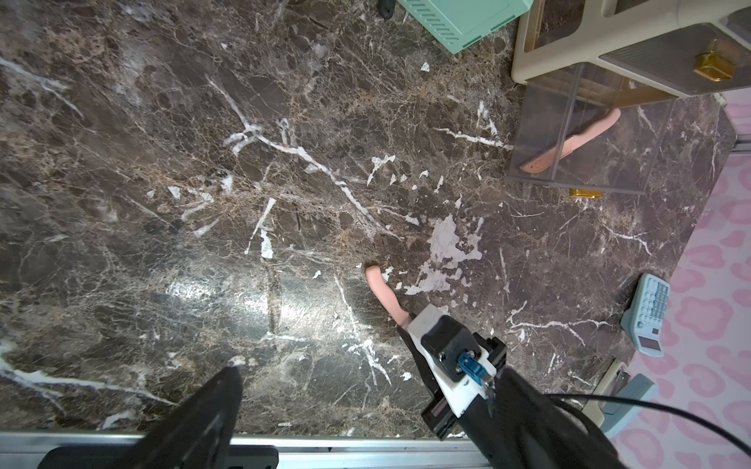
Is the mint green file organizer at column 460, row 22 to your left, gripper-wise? no
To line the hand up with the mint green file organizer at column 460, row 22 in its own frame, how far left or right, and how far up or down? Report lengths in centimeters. To line the gripper up with the mint green file organizer at column 460, row 22 in its own frame, it should move 8.6 centimeters to the right and 14.2 centimeters up.
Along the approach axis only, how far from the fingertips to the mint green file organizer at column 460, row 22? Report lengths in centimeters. The along-axis distance from the fingertips to the mint green file organizer at column 460, row 22 works out to 23.3 centimeters.
